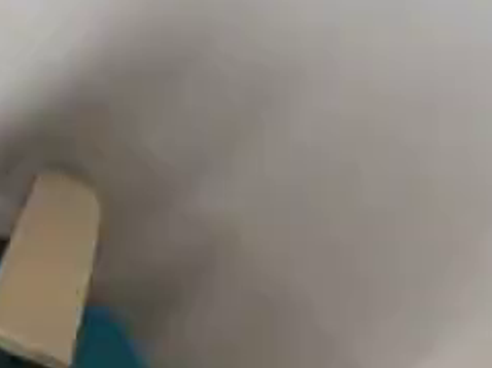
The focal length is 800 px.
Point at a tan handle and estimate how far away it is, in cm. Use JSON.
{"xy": [42, 258], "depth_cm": 31.3}
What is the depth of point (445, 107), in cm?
36.5
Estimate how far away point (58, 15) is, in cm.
35.1
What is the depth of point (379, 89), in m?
0.362
